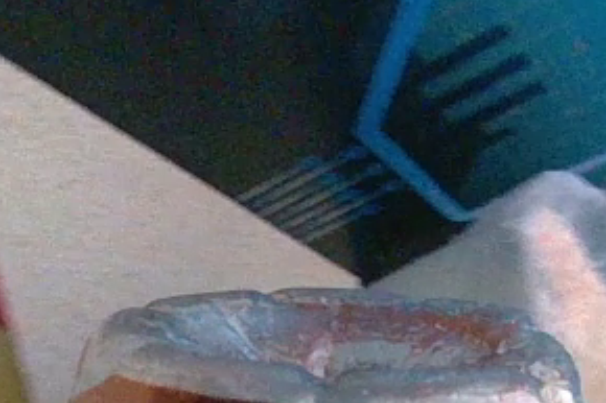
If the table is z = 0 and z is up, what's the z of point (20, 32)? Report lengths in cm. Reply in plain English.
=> Its height is 3 cm.
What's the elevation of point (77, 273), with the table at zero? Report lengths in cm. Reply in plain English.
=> It's 0 cm up.
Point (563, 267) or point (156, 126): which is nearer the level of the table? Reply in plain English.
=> Point (156, 126) is lower.
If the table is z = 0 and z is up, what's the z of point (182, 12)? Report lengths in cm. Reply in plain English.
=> It's 12 cm up.
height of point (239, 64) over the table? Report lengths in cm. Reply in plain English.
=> It's 12 cm up.
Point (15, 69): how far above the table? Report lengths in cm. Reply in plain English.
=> It's 0 cm up.
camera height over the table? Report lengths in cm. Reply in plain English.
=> The camera is at 37 cm.
